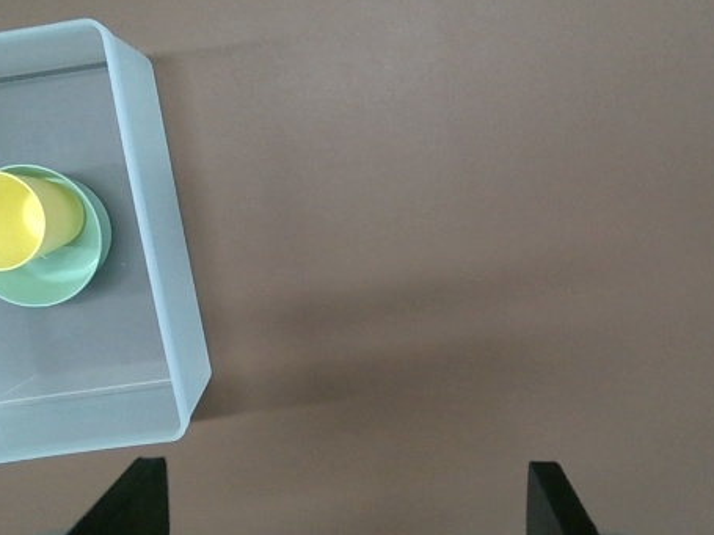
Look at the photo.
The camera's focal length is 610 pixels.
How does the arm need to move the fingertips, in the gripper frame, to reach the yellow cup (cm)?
left 29.6; up 5.2; forward 32.2
